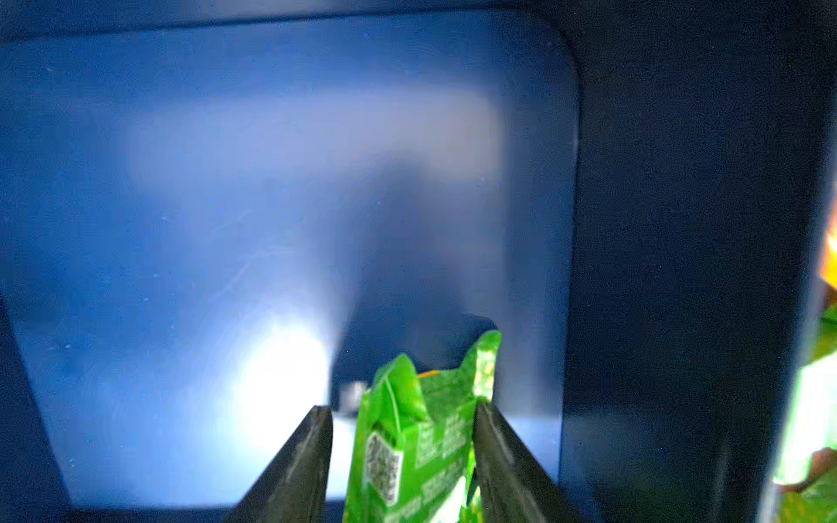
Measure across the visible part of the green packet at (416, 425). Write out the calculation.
True size ≈ 3.4 cm
Opposite edges: (357, 419), (472, 432)
Apparent size = √((472 - 357)² + (432 - 419)²) = 116 px
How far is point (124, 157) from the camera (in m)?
0.089
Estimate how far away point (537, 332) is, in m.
0.103
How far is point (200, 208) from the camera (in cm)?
9.2
